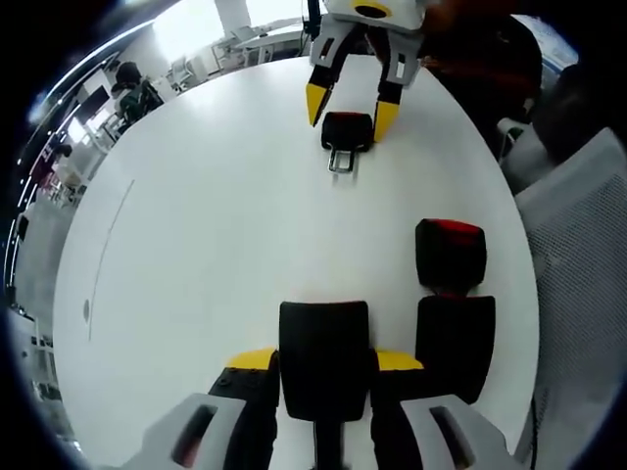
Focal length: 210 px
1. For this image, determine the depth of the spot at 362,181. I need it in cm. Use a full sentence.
Seen from the camera, the spot at 362,181 lies at a depth of 17.8 cm.
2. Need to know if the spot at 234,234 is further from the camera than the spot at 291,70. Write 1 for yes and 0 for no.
0
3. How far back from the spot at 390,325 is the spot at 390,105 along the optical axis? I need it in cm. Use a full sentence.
The depth offset of the spot at 390,105 relative to the spot at 390,325 is 2.4 cm.
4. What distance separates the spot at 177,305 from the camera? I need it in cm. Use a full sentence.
Relative to the camera, the spot at 177,305 sits at a depth of 15.1 cm.
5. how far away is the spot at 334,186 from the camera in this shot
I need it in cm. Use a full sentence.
The scene depth at the spot at 334,186 is 17.9 cm.
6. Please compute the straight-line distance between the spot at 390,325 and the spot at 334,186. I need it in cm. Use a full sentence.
A straight line from the spot at 390,325 to the spot at 334,186 would be 12.4 cm long.
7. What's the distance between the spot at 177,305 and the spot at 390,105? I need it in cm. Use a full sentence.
The spot at 390,105 lies at a distance from the spot at 177,305 of about 27.3 cm.
